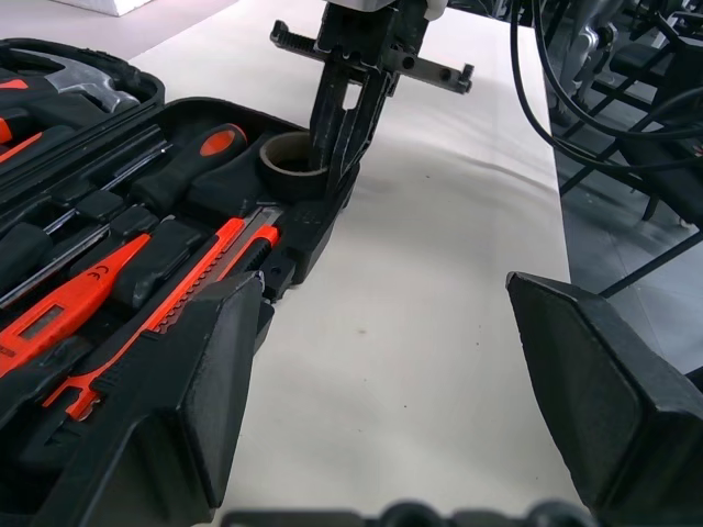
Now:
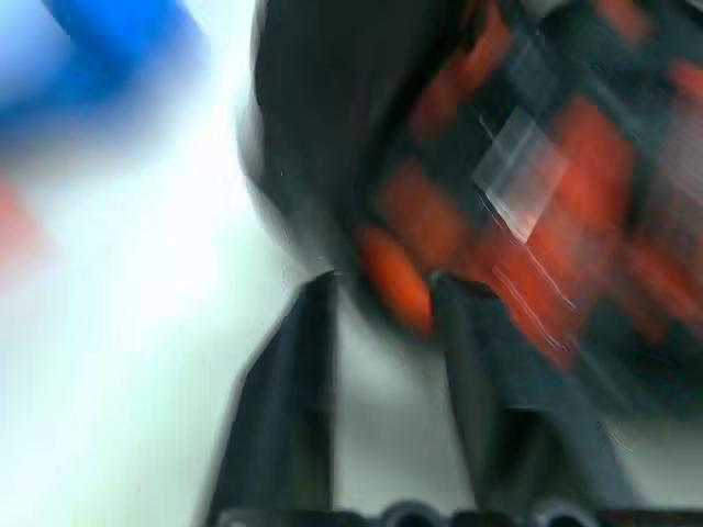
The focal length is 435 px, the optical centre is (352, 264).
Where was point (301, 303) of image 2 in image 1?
on the gripper
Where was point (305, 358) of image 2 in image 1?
on the gripper
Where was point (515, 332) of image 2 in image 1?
on the gripper
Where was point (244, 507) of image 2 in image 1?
on the gripper
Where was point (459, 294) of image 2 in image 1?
on the gripper
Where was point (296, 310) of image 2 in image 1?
on the gripper
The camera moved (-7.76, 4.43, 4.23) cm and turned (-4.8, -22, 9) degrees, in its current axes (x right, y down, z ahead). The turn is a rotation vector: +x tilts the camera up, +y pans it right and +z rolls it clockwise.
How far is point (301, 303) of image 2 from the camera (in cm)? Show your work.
In image 1: it moves with the camera, so can't triangulate
Estimated depth ≈ 8.3 cm
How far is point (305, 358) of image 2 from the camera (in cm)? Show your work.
In image 1: it moves with the camera, so can't triangulate
Estimated depth ≈ 6.8 cm
